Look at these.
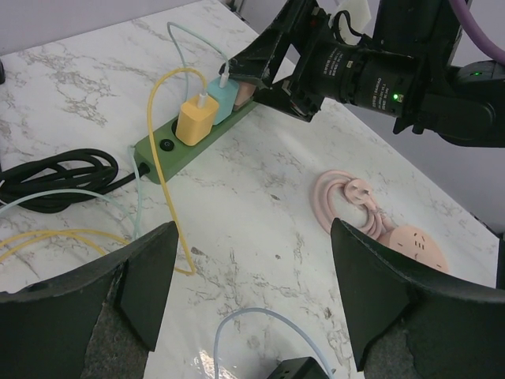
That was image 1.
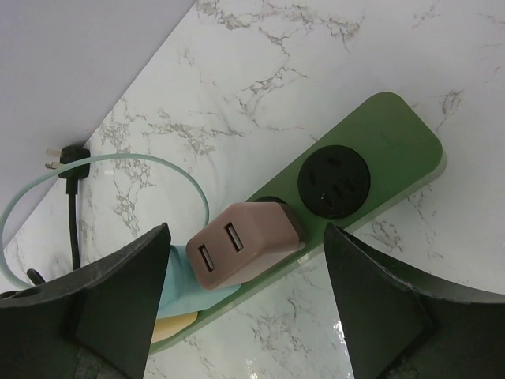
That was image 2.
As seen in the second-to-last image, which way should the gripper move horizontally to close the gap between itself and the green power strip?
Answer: left
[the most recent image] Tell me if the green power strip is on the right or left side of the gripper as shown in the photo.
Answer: right
